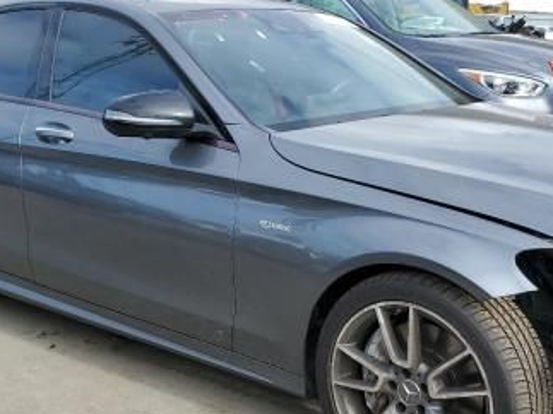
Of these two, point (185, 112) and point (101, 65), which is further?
point (101, 65)

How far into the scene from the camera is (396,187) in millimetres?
2957

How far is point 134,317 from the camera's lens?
3.81 metres

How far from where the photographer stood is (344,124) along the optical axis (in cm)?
351

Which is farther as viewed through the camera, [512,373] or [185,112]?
[185,112]

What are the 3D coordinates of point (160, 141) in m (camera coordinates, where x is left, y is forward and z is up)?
(0.45, 3.58, 0.25)

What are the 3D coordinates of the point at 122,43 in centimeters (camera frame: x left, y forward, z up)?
(64, 393, 68)

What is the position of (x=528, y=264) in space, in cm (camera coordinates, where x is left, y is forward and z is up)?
(-79, 286, -18)

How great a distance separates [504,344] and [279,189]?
96 centimetres

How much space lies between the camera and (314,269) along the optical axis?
3080 mm

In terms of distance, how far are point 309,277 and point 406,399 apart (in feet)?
1.70

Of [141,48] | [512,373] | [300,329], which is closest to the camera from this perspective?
[512,373]

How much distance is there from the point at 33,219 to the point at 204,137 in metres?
1.15

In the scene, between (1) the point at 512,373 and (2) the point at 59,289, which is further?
(2) the point at 59,289

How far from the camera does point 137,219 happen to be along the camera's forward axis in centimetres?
364

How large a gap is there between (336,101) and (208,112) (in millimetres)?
571

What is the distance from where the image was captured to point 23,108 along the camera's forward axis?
4253 millimetres

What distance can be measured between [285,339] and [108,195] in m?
1.02

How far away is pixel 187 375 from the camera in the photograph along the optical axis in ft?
13.4

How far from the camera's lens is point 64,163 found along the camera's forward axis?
13.0ft

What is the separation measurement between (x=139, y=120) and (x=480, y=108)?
1556 mm

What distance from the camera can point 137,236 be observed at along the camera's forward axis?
3.66m

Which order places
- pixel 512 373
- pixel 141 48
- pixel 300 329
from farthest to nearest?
pixel 141 48, pixel 300 329, pixel 512 373
